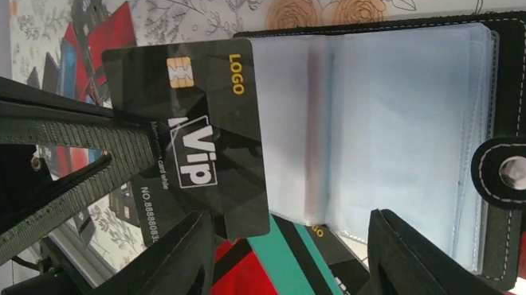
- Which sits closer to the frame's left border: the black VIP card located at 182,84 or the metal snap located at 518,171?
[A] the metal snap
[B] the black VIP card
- [B] the black VIP card
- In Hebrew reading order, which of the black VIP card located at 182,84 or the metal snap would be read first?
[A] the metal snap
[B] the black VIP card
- [A] the metal snap
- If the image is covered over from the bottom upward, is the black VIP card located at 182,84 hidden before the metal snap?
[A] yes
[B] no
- [B] no
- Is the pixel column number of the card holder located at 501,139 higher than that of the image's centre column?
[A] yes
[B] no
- [A] yes
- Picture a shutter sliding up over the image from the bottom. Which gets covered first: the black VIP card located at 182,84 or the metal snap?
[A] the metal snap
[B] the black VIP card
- [A] the metal snap
